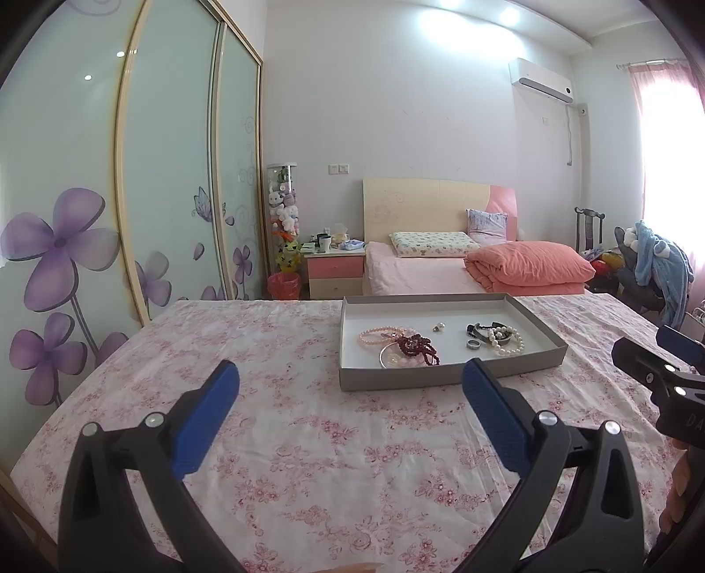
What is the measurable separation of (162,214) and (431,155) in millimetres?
2108

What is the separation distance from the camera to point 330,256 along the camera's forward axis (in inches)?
80.94

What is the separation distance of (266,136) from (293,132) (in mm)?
249

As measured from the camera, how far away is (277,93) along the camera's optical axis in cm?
189.0

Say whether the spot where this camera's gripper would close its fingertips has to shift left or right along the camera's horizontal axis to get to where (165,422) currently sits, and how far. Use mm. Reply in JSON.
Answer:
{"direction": "left", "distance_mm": 56}

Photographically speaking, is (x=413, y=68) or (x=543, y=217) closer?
(x=413, y=68)

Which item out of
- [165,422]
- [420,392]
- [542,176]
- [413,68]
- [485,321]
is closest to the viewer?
[165,422]

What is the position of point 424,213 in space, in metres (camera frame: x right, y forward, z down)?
(0.624, 2.223, -0.636)

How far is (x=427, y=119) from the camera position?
200.4cm

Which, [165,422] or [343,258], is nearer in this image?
[165,422]

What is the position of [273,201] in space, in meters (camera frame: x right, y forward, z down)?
(-0.632, 2.047, -0.694)

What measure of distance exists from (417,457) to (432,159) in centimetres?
241.2

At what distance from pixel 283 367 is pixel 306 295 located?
1.93 metres

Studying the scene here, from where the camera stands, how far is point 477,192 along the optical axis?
7.116 ft

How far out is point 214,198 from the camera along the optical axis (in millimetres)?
1384

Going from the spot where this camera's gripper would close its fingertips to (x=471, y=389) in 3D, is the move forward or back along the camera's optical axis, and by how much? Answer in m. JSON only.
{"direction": "back", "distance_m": 0.032}

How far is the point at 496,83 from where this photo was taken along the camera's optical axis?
1.82 m

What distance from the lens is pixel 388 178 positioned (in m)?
2.15

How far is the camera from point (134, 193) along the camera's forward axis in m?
0.73

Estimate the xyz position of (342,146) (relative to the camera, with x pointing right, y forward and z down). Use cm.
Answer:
(-7.8, 209.5, -120.6)

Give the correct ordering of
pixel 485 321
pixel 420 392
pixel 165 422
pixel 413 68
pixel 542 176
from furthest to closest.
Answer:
pixel 542 176, pixel 413 68, pixel 485 321, pixel 420 392, pixel 165 422

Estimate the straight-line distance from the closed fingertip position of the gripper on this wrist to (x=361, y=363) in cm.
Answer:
23.0

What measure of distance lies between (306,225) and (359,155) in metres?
0.77

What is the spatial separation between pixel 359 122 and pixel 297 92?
0.64 metres

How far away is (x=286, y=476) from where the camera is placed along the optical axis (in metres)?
0.19

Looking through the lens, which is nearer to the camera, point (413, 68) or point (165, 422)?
point (165, 422)

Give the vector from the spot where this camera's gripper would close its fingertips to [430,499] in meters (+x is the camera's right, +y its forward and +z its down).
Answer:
(0.065, 0.035, 0.140)
